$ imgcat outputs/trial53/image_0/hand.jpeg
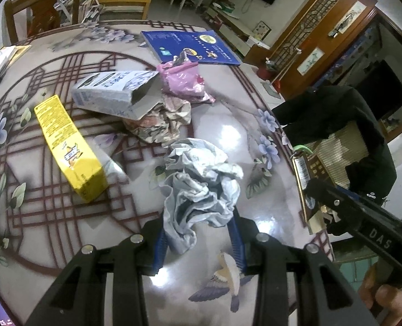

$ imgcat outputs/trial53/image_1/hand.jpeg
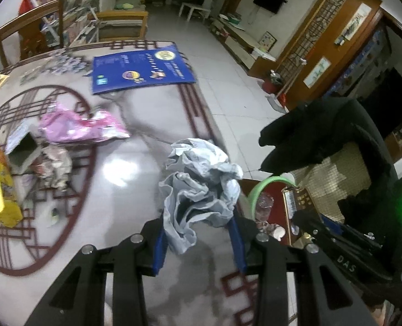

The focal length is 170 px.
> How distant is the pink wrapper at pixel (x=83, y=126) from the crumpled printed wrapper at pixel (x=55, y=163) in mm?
66
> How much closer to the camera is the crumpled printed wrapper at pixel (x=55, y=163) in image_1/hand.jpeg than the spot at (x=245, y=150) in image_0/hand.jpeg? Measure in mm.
129
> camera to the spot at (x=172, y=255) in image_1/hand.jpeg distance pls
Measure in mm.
210
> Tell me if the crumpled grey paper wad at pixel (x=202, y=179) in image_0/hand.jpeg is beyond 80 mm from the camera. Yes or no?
Yes
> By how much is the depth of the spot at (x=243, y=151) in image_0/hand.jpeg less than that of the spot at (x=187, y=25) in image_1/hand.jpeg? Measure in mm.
2468
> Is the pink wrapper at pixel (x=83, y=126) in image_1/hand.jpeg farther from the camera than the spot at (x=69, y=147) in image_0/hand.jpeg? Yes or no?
Yes
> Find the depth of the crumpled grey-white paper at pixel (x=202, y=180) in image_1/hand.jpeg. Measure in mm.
108
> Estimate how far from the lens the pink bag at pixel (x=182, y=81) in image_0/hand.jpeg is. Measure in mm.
195
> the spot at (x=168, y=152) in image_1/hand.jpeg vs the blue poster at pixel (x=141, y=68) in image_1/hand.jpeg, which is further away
blue poster at pixel (x=141, y=68) in image_1/hand.jpeg
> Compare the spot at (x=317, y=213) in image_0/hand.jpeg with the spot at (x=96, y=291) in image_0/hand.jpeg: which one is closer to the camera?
spot at (x=96, y=291) in image_0/hand.jpeg
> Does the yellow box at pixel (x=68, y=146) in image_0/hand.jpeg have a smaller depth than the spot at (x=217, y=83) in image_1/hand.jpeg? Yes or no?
Yes
